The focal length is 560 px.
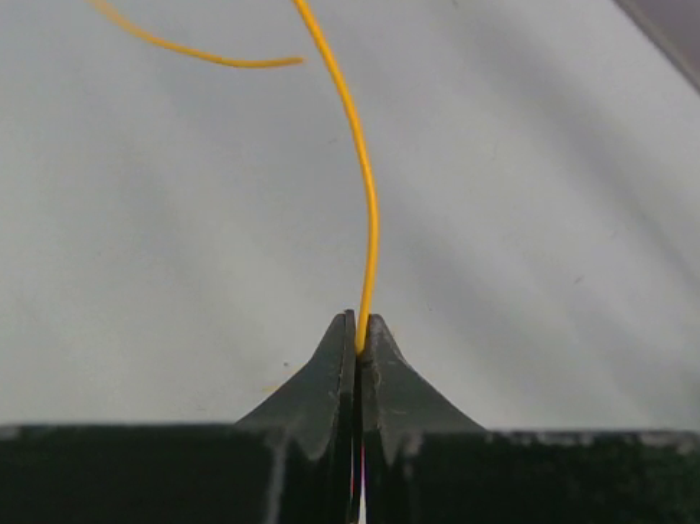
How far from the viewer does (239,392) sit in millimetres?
425

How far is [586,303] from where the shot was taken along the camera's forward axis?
49.2 cm

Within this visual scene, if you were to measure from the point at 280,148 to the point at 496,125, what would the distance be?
21.0cm

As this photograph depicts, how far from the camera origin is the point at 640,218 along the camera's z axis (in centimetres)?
53.1

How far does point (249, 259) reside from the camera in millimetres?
460

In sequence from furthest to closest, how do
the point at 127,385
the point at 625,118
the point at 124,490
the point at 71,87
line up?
the point at 625,118 → the point at 71,87 → the point at 127,385 → the point at 124,490

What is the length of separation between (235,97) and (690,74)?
51.2 centimetres

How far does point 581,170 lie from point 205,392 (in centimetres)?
39.8

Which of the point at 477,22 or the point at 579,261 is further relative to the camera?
the point at 477,22

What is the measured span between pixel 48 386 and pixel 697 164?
0.624 metres

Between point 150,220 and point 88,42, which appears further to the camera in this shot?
point 88,42

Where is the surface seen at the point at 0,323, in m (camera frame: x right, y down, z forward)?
(-0.256, 0.045, 0.417)

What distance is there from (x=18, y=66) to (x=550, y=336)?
1.684 feet

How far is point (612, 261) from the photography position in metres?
0.510

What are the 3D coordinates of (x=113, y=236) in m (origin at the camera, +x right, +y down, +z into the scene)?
(-0.188, -0.020, 0.450)

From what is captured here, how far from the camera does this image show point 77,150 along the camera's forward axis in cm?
47.0

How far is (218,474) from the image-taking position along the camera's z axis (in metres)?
0.033

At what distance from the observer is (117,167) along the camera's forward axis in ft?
1.542

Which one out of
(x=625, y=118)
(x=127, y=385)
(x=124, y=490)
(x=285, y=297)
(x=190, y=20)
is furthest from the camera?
(x=625, y=118)

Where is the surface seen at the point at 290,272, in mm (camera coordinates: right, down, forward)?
(-48, 9, 461)

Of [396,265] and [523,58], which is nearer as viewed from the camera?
[396,265]

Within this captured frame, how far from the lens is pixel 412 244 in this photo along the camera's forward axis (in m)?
0.486
